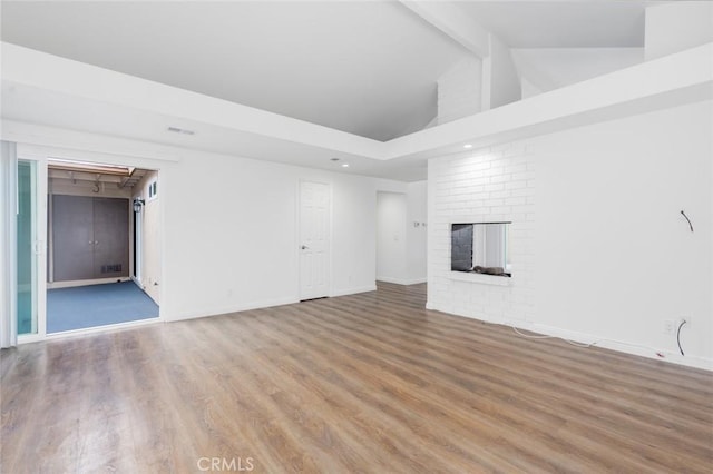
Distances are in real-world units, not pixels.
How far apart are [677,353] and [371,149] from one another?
4409 mm

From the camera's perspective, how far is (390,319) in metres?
4.81

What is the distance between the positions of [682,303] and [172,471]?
4.53 metres

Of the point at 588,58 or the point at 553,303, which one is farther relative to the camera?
the point at 588,58

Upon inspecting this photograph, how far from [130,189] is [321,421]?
30.2ft

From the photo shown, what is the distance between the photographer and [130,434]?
207cm

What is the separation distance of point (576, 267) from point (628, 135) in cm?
155

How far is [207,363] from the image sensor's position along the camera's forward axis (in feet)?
10.5

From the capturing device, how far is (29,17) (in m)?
3.28

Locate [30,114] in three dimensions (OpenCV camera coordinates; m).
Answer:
(-3.37, -1.27, 3.36)

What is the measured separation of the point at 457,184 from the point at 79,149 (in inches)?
201

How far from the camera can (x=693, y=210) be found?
3180 mm

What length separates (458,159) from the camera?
5102 mm

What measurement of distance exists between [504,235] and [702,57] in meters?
2.53

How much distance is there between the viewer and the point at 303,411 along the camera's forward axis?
7.68 ft

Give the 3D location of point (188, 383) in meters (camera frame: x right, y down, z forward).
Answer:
(-1.43, 1.25, 2.78)

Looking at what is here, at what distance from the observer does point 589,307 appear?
3.79 metres

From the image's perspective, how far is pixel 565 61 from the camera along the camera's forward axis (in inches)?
203

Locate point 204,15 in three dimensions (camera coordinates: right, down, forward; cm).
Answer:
(-172, -252, 369)

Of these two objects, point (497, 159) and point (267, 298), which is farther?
point (267, 298)

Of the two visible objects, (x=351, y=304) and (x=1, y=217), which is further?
(x=351, y=304)
